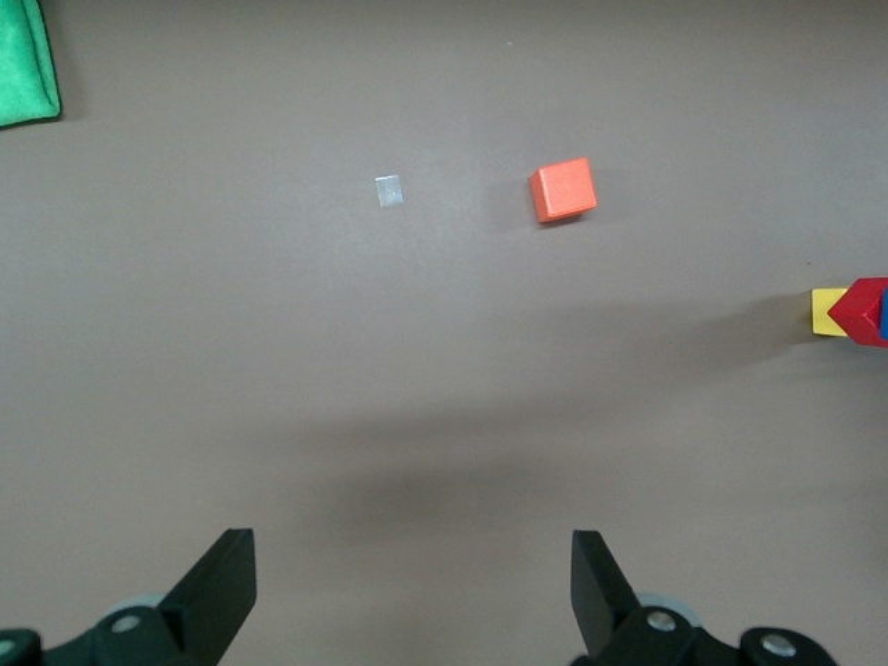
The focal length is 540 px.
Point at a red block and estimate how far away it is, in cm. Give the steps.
Position in the image: (855, 311)
Opposite edges: (858, 280), (858, 343)
Size in pixels = 343 - 280 = 63 px
Physical size: about 6.3 cm
Depth = focal length * physical size / size in pixels = 540 * 6.3 / 63 = 54.0 cm
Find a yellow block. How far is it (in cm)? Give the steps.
Position in the image: (824, 299)
Opposite edges: (829, 289), (829, 335)
Size in pixels = 335 - 289 = 46 px
Physical size: about 5.0 cm
Depth = focal length * physical size / size in pixels = 540 * 5.0 / 46 = 58.7 cm
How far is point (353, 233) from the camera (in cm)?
56.4
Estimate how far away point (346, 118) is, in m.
0.553
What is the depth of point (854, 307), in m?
0.520
